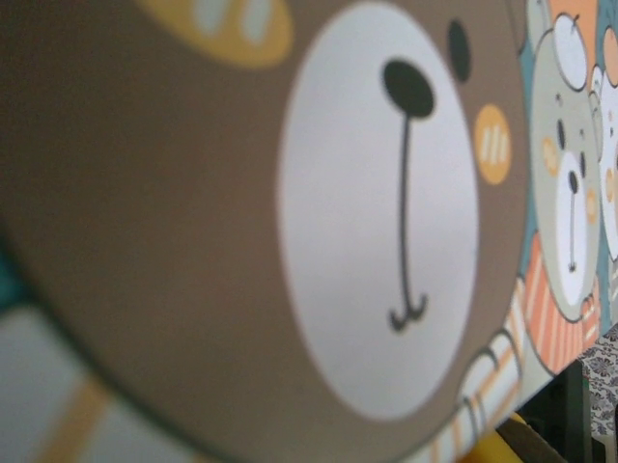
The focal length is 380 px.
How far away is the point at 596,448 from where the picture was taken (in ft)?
0.497

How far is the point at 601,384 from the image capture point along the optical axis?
0.550 metres

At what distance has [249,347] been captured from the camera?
31mm
